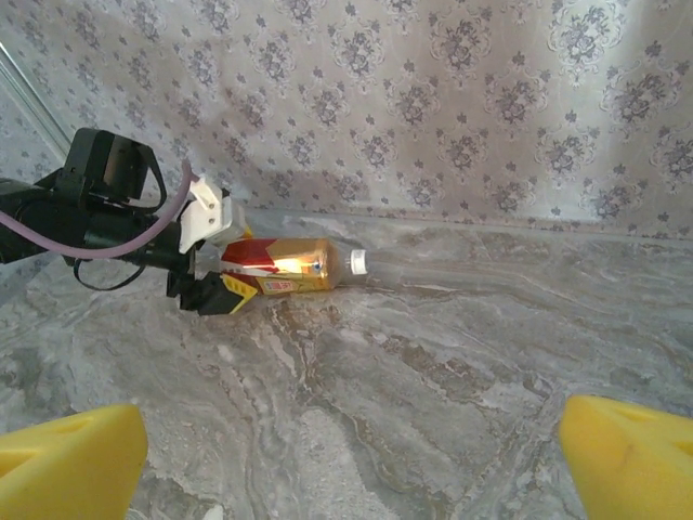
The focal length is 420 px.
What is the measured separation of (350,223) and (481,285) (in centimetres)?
22.0

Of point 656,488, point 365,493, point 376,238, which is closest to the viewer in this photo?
point 656,488

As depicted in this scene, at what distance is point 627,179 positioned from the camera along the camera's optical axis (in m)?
0.479

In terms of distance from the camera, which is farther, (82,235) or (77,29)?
(77,29)

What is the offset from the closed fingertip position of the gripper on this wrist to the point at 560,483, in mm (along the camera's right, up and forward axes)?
(171, -146, 247)

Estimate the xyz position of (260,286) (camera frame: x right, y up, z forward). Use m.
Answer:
(-0.110, -0.033, 0.532)

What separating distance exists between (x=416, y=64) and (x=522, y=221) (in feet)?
0.810

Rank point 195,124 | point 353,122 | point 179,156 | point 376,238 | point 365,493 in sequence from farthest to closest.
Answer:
point 179,156
point 195,124
point 376,238
point 353,122
point 365,493

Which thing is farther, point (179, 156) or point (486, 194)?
point (179, 156)

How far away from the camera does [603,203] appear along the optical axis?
0.510 metres

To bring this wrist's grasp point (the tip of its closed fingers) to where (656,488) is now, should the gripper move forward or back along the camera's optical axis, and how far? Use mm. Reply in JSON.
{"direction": "back", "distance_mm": 27}

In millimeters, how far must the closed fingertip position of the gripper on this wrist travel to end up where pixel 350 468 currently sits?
328

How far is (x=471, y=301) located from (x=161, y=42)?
528mm

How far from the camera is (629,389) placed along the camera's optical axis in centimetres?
38.1

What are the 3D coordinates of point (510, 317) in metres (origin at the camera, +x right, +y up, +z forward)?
(0.177, -0.063, 0.460)

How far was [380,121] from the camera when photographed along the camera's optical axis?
1.766 feet

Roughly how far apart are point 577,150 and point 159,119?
1.980 feet

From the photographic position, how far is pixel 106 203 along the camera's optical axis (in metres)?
0.425

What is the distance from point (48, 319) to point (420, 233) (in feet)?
1.834

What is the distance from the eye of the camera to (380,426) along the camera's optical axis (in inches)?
15.93

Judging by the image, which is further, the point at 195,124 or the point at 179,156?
the point at 179,156

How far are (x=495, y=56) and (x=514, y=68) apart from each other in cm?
2.4

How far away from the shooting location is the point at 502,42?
0.425 metres

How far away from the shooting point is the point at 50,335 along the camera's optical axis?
1.946 feet

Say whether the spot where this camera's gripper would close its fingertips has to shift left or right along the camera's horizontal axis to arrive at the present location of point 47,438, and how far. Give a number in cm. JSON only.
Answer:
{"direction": "left", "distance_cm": 5.4}

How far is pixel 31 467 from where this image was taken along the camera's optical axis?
65mm

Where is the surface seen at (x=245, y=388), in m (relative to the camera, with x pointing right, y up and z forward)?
(-0.113, -0.141, 0.466)
